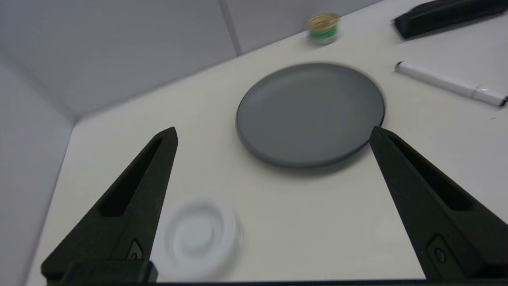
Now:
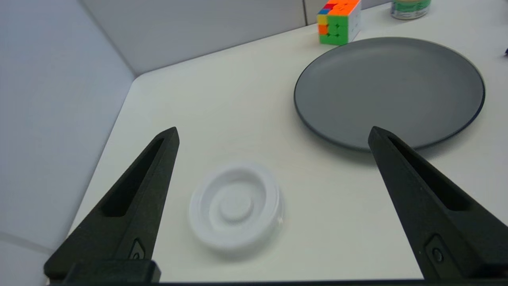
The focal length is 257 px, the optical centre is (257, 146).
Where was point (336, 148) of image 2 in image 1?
[279, 167]
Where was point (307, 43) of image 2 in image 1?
[242, 73]
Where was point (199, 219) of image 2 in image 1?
[165, 257]
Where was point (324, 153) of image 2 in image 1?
[269, 173]
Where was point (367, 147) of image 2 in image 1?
[304, 163]
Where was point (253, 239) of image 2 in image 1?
[217, 265]
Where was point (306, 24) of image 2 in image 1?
[237, 53]
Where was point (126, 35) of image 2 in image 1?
[59, 82]
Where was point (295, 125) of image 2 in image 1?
[241, 151]
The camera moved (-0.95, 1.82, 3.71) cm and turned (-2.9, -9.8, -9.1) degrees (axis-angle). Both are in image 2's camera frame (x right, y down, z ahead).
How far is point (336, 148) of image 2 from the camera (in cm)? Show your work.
In image 1: (279, 167)
Lens distortion: small
With the camera's turn undone = (279, 167) rotated by (2.9, 9.8, 9.1) degrees = (321, 161)
Parallax in x = 321 - 336 = -15 px
Pixels from centre = 321 - 257 = 64 px
Depth = (focal length * move right - pixels from centre * move ahead) / parallax = (257 * (-0.95) - 64 * 3.71) / (-15) = (-244.15 - 237.44) / (-15) = -481.59 / (-15) = 32.1 cm
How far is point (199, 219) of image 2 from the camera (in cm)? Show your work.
In image 1: (165, 257)
Lens distortion: small
With the camera's turn undone = (165, 257) rotated by (2.9, 9.8, 9.1) degrees = (199, 226)
Parallax in y = 226 - 219 = 7 px, too small to triangulate
Estimated depth: about 27.4 cm
